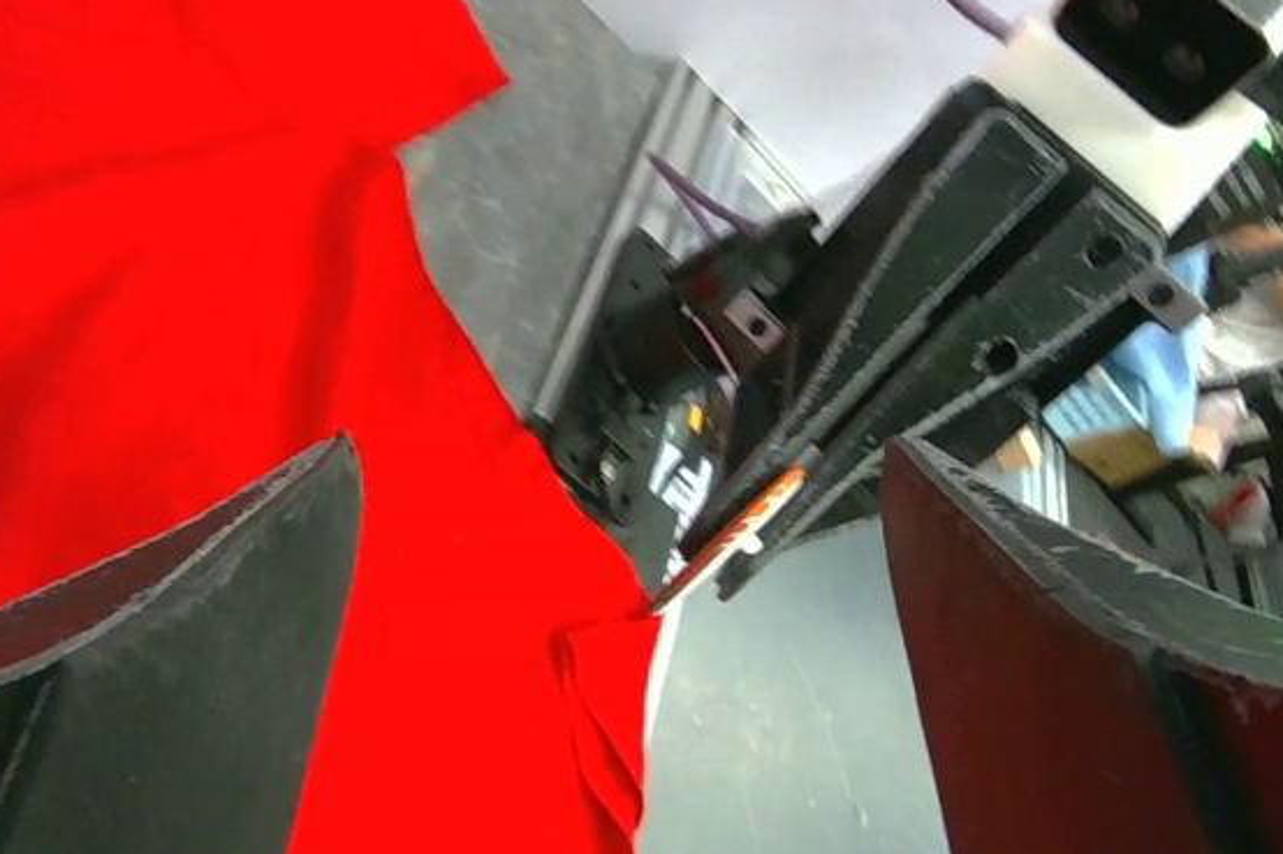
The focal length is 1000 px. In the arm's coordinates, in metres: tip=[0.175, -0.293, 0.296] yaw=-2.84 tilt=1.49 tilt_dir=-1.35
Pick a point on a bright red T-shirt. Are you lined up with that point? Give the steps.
Bright red T-shirt: pixel (40, 72)
Where the gripper would land if lowered vertically: (57, 740)
Error right in the image ≈ -0.080 m
Error up in the image ≈ 0.252 m
Image right, in the arm's axes = (cos(yaw), sin(yaw)) = (cos(-2.84), sin(-2.84)) = (-0.955, -0.297)
Image up, in the arm's axes = (-sin(yaw), cos(yaw)) = (0.297, -0.955)
Move = error right × image right + error up × image up = -0.080 × (-0.955, -0.297) + 0.252 × (0.297, -0.955) = (0.151, -0.217) m
Goal = tip + move = (0.175, -0.293) + (0.151, -0.217) = (0.326, -0.510) m
Distance to move = √(0.151² + (-0.217)²) = 0.264 m
Lined up (within 0.02 m)? 0.264 ≥ 0.02, so no
